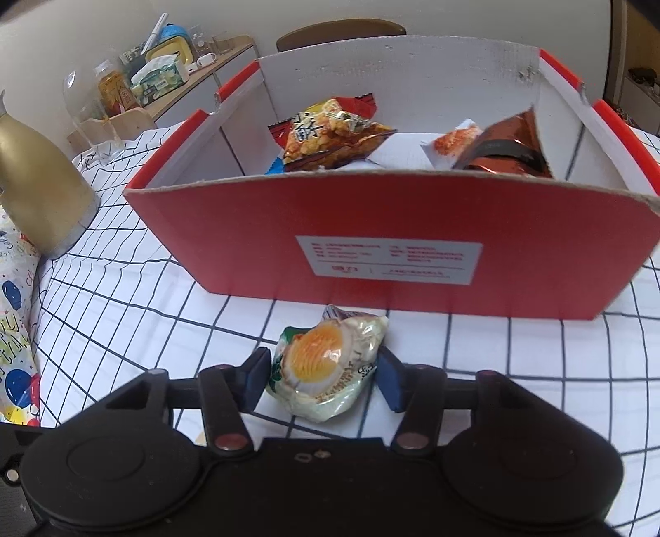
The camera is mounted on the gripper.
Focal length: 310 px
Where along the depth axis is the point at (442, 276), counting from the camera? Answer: Depth: 13.5 cm.
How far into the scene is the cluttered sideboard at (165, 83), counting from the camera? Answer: Looks like 59.7 cm.
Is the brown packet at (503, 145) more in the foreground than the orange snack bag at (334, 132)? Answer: yes
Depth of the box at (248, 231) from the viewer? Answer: About 13.8 cm.
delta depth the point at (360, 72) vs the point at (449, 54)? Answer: It's 3.8 cm deeper.
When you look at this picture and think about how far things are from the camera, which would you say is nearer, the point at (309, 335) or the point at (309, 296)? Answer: The closer one is the point at (309, 335).
